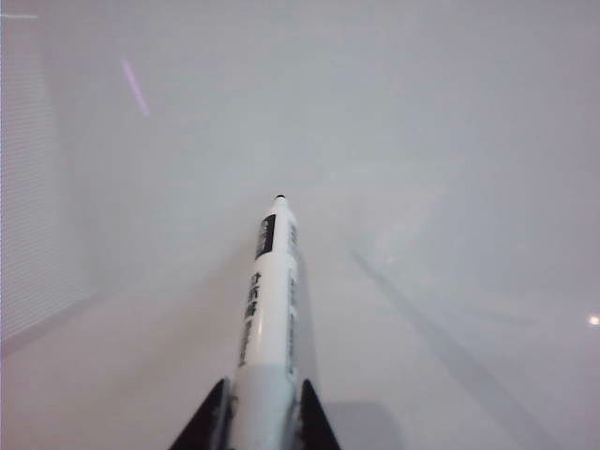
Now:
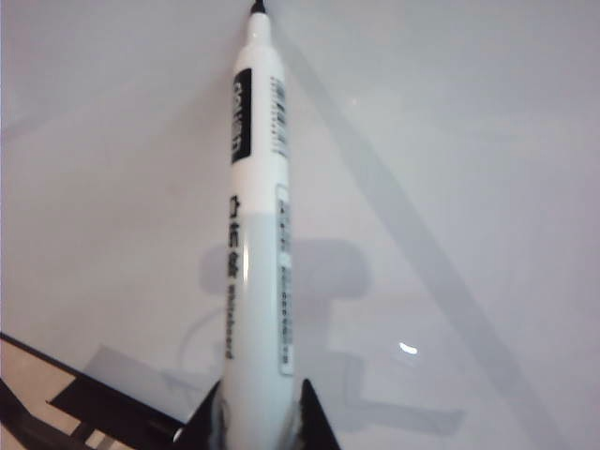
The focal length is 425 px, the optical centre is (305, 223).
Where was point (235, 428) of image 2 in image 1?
moved
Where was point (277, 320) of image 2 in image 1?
moved
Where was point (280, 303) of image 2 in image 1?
moved
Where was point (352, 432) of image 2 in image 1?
out of view
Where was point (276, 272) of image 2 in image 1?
moved
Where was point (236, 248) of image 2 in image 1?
moved
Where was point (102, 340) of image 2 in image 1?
out of view
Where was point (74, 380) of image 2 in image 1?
out of view
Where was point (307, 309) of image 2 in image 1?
out of view
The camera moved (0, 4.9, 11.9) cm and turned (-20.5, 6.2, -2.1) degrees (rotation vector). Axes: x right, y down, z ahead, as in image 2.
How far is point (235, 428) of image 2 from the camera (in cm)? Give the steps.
Match in image 1: it moved, so can't triangulate
Estimated depth ≈ 8.3 cm
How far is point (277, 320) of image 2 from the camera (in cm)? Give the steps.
Match in image 1: it moved, so can't triangulate
Estimated depth ≈ 9.5 cm
